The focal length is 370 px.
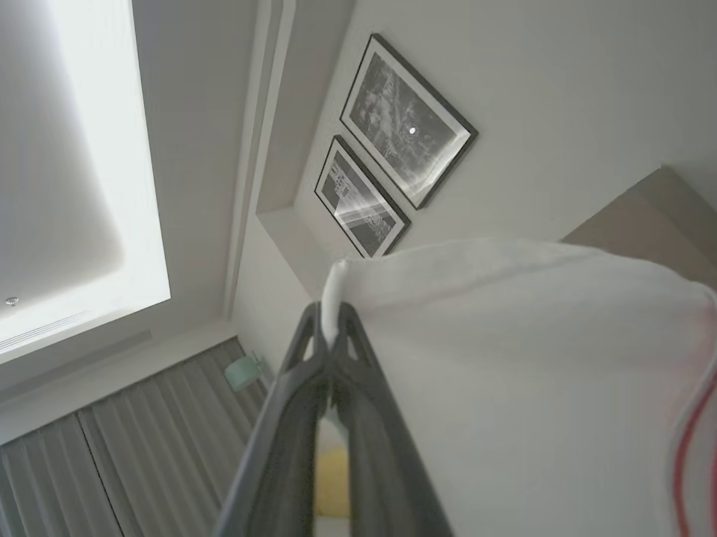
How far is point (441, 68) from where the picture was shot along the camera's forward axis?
138.3 centimetres

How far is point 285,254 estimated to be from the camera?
2270 mm

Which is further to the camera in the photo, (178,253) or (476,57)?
(178,253)

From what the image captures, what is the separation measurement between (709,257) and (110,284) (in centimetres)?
304.4

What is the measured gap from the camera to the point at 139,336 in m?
3.176

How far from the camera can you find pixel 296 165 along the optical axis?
218.5 cm

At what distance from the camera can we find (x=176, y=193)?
2.126 meters

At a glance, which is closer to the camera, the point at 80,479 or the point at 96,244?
the point at 96,244

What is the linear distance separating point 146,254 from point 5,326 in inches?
40.38

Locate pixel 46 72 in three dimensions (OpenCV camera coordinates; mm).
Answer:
(-1217, -774, 1304)

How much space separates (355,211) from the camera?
1.951m

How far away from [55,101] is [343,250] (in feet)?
5.059

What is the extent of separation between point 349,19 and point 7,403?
3862 millimetres

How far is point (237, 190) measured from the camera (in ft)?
7.748

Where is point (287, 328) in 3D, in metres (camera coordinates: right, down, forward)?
(-0.491, 0.418, 2.485)

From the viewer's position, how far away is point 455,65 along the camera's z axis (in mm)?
1341

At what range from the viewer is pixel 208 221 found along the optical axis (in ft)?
8.232

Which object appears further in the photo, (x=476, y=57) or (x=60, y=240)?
(x=60, y=240)

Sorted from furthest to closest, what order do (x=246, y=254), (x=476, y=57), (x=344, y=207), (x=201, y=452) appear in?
1. (x=201, y=452)
2. (x=246, y=254)
3. (x=344, y=207)
4. (x=476, y=57)

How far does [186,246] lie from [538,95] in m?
2.316

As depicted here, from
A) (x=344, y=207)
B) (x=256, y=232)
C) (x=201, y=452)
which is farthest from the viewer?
(x=201, y=452)

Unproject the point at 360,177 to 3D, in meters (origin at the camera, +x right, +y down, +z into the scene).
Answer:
(0.006, -0.451, 1.824)

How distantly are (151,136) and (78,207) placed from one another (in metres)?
0.602
